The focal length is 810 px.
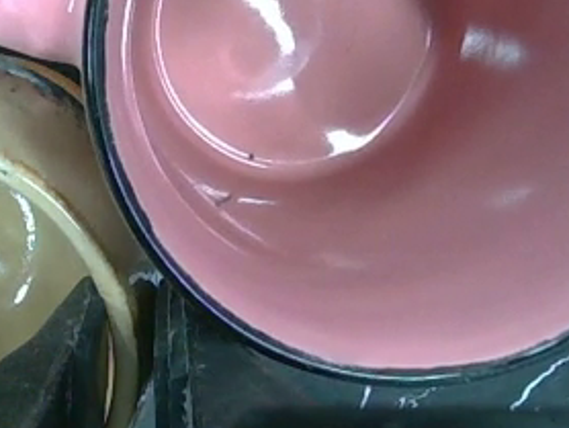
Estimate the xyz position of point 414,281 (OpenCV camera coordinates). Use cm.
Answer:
(2.0, 1.1, 13.1)

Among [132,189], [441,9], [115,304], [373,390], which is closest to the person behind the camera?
[132,189]

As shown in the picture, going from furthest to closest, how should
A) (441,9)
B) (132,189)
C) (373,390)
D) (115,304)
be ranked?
(373,390) > (441,9) > (115,304) > (132,189)

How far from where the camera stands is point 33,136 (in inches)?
5.00

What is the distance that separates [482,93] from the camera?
0.542ft

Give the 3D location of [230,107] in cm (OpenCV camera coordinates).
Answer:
(-1.4, -2.6, 20.0)

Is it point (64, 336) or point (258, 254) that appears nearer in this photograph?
point (64, 336)

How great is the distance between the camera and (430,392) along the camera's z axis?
25.8 centimetres

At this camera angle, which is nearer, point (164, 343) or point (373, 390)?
point (164, 343)

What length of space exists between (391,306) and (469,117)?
5.8cm

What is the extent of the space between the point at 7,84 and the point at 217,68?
7.1 centimetres

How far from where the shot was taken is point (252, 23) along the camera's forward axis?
196mm

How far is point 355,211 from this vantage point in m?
0.166

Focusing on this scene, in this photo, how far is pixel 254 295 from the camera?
0.372 feet

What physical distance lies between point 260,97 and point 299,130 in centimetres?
1.3

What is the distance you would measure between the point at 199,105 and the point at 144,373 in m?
0.085

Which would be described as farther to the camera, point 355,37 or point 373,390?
point 373,390

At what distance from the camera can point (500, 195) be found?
14.2 centimetres

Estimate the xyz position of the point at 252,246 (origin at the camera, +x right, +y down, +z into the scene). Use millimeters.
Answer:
(-6, 5, 135)

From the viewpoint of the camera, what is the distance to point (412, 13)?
19.7cm

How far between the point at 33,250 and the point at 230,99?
62 mm

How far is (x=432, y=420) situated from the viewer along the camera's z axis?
0.115ft
